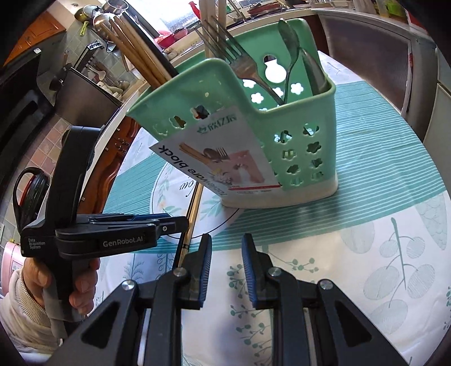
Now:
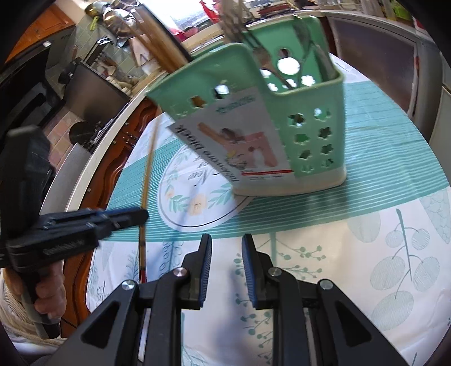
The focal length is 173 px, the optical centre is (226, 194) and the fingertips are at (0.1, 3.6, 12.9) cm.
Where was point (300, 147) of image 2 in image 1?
[287, 163]
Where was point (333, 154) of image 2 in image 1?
[323, 167]
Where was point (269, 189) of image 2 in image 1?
[259, 201]
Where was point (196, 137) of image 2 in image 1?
[179, 157]
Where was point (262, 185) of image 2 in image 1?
[251, 198]
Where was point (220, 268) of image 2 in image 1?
[215, 280]
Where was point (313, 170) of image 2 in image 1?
[302, 183]
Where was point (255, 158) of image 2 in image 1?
[240, 175]
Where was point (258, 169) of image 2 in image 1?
[244, 185]
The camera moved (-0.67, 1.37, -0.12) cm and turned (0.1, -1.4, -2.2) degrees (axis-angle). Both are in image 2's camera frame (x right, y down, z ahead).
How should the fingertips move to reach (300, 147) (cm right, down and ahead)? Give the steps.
Same point in image 1: (287, 163)
Lens distortion: too large to triangulate
Estimated depth ≈ 11.2 cm
Right of the camera ≈ 5.2 cm
Down from the camera ≈ -3.3 cm
Offset = (right, down, depth) − fingertips = (5.2, -3.3, 11.2) − (0.1, 3.6, 12.9) = (5.1, -6.9, -1.7) cm
Between the fingers? no
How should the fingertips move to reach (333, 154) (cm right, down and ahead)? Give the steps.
Same point in image 1: (323, 167)
Lens distortion: too large to triangulate
Estimated depth ≈ 11.4 cm
Right of the camera ≈ 8.3 cm
Down from the camera ≈ -3.1 cm
Offset = (right, down, depth) − fingertips = (8.3, -3.1, 11.4) − (0.1, 3.6, 12.9) = (8.2, -6.7, -1.5) cm
Between the fingers? no
